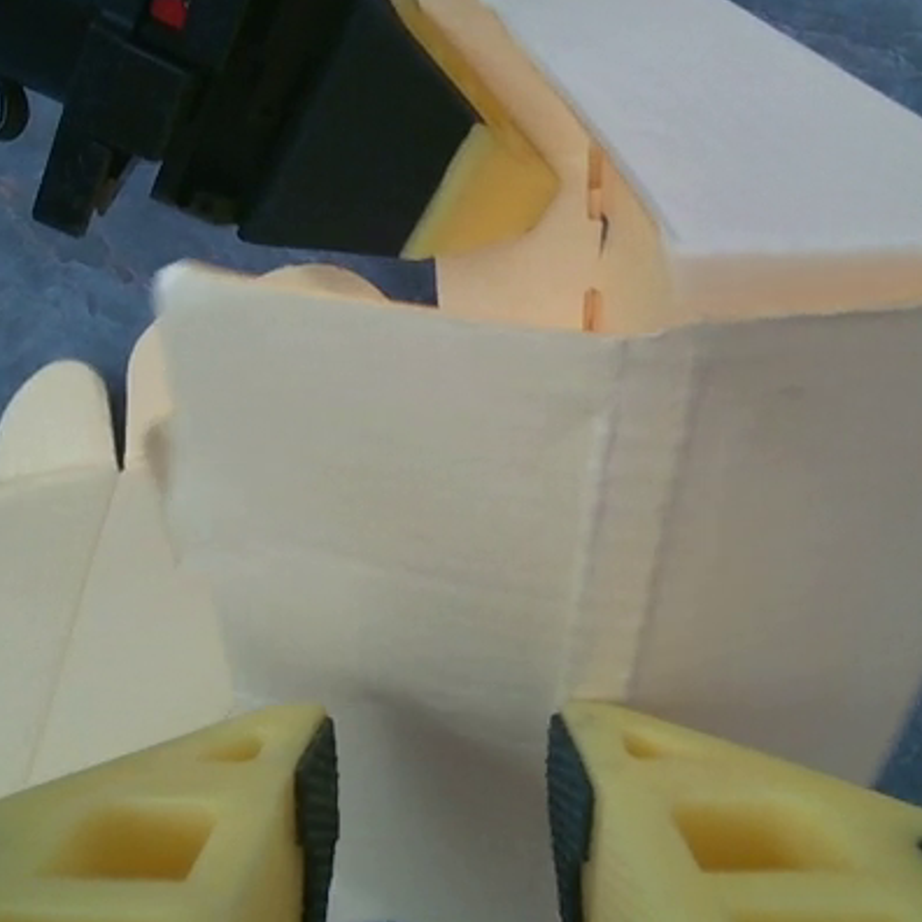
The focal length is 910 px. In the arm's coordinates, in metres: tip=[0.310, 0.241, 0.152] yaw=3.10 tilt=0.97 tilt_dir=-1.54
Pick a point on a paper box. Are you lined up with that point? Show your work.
Paper box: at (699, 455)
Going straight down, the gripper lands at: (454, 755)
Error right in the image ≈ 0.025 m
Error up in the image ≈ 0.020 m
Image right, in the arm's axes = (cos(yaw), sin(yaw)) = (cos(3.10), sin(3.10)) = (-0.999, 0.042)
Image up, in the arm's axes = (-sin(yaw), cos(yaw)) = (-0.042, -0.999)
Move = error right × image right + error up × image up = 0.025 × (-0.999, 0.042) + 0.020 × (-0.042, -0.999) = (-0.026, -0.019) m
Target = tip + move = (0.310, 0.241) + (-0.026, -0.019) = (0.284, 0.222) m
Distance to move = √((-0.026)² + (-0.019)²) = 0.032 m
Lined up (within 0.02 m)? 0.032 ≥ 0.02, so no
